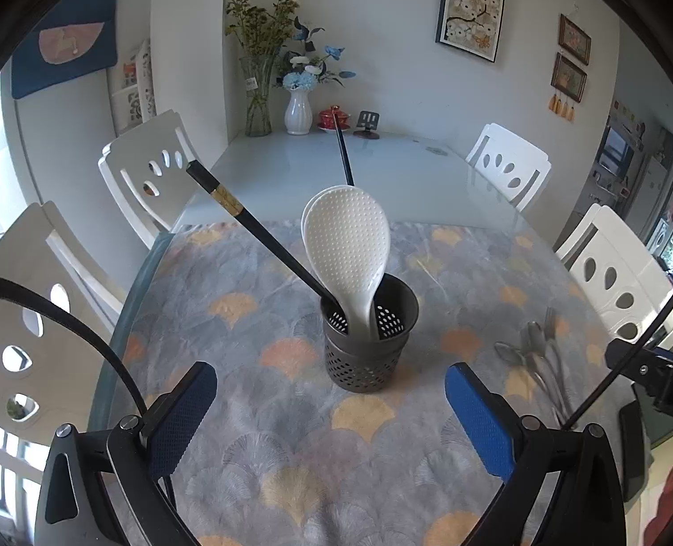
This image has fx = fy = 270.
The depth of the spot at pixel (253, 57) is 25 inches.
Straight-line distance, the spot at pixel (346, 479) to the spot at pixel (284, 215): 15 inches.
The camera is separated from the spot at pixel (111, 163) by 14 inches.
